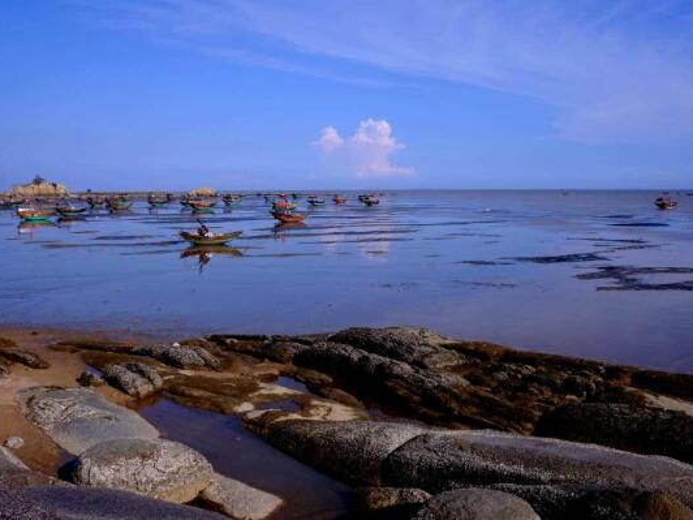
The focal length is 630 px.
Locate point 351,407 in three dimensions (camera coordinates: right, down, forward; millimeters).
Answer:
(90, 2952, 12694)

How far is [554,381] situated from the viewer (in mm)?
14016

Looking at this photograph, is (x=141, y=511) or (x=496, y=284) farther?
(x=496, y=284)

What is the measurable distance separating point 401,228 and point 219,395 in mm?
53827

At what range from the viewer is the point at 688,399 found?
43.5 ft

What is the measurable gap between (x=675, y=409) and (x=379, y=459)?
659 centimetres

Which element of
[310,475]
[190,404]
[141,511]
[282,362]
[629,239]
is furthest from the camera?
[629,239]

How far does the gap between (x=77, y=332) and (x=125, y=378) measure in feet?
22.8

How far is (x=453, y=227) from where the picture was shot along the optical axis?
224 ft

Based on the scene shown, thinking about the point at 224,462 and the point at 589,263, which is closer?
the point at 224,462

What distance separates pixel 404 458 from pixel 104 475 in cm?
417

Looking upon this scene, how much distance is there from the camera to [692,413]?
12.3 meters

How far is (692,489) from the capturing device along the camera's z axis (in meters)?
7.35

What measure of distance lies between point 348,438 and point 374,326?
412 inches

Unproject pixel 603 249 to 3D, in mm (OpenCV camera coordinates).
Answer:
(17616, -713, 43794)

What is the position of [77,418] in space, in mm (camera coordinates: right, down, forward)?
(-4680, 2765, 10895)

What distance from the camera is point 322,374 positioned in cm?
1483

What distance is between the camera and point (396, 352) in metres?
15.6

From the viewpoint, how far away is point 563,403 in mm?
13028

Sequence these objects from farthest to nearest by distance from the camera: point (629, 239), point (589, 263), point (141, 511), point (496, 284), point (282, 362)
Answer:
point (629, 239) → point (589, 263) → point (496, 284) → point (282, 362) → point (141, 511)

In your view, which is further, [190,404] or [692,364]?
[692,364]

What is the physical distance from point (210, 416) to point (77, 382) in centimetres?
350

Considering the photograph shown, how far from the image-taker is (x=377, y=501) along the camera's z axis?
8.36 metres
